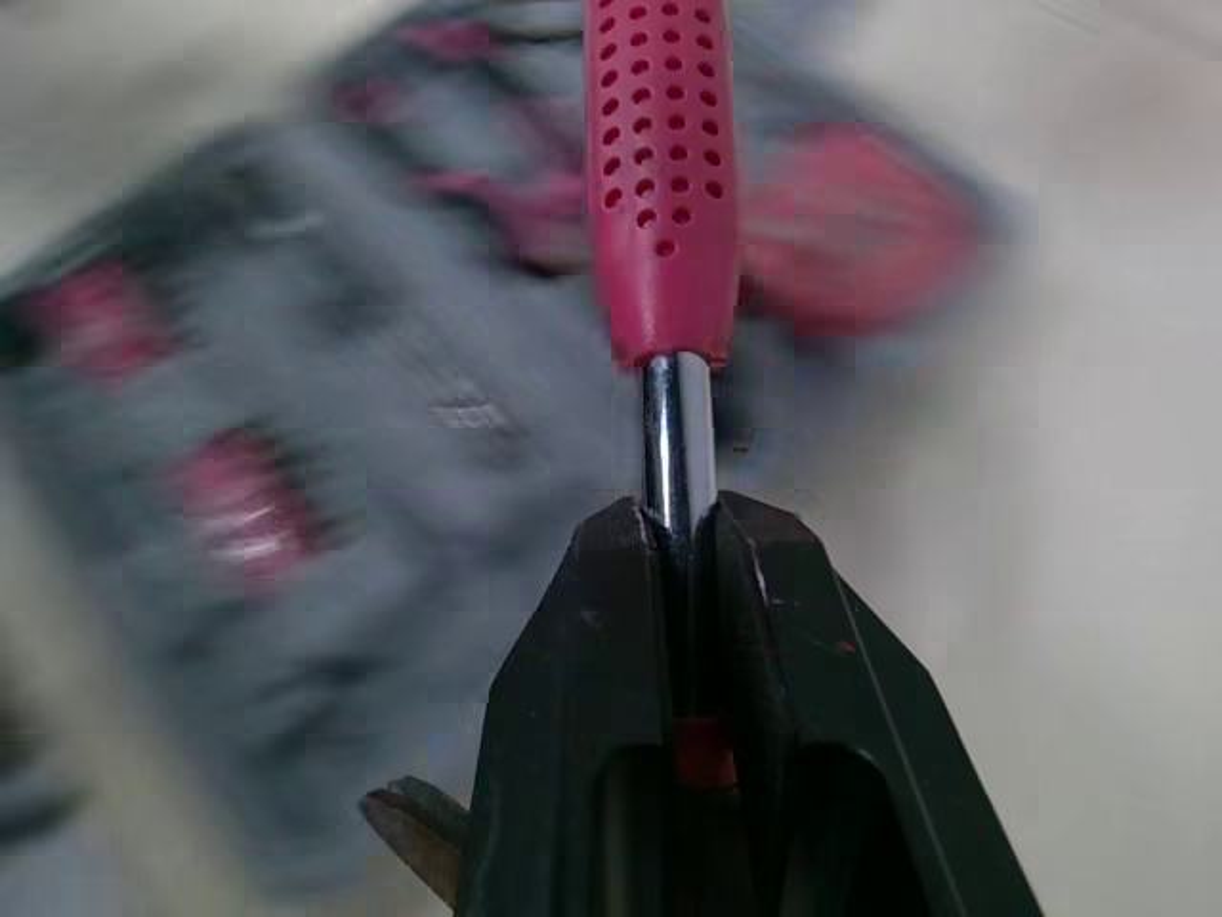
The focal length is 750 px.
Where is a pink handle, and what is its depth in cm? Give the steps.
Position in the image: (659, 115)
Endpoints: (587, 183), (736, 181)
Apparent size = √((736 − 587)² + (183 − 181)²) = 149 px
True size ≈ 2.1 cm
Depth = focal length × true size ÷ apparent size = 750 × 2.1 ÷ 149 = 10.6 cm
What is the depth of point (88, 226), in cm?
22.7
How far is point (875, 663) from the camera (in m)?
0.063
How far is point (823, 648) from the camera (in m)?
0.063
